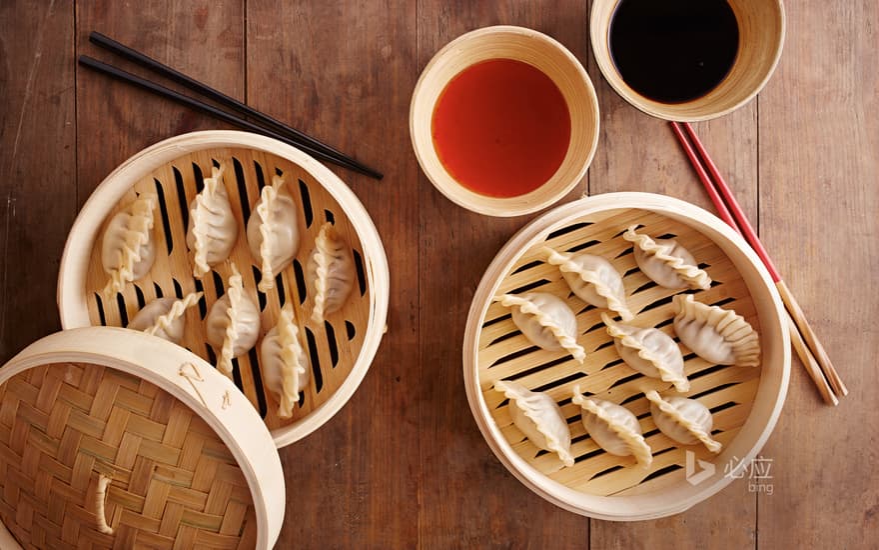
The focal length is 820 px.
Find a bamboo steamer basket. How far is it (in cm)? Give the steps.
Location: (604, 367)
Opposite edges: (577, 202), (670, 514)
Apparent span = √((670 - 577)² + (514 - 202)²) = 326 px
True span ≈ 23.6 cm
Distance = focal length · true span / apparent span = 820 · 23.6 / 326 = 59.4 cm
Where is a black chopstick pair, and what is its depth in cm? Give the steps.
Location: (220, 97)
Opposite edges: (82, 55), (382, 175)
Apparent span = √((382 - 82)² + (175 - 55)²) = 323 px
True span ≈ 24.5 cm
Distance = focal length · true span / apparent span = 820 · 24.5 / 323 = 62.2 cm
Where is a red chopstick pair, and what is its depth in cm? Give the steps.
Location: (745, 228)
Opposite edges: (679, 122), (837, 404)
Apparent span = √((837 - 679)² + (404 - 122)²) = 323 px
True span ≈ 24.4 cm
Distance = focal length · true span / apparent span = 820 · 24.4 / 323 = 61.9 cm
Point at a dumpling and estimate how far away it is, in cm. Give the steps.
Location: (273, 232)
Opposite edges: (269, 290), (277, 175)
Apparent span = √((277 - 269)² + (290 - 175)²) = 115 px
True span ≈ 8.0 cm
Distance = focal length · true span / apparent span = 820 · 8.0 / 115 = 57.0 cm
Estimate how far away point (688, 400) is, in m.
0.59
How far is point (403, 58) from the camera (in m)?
0.63
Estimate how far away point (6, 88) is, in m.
0.64
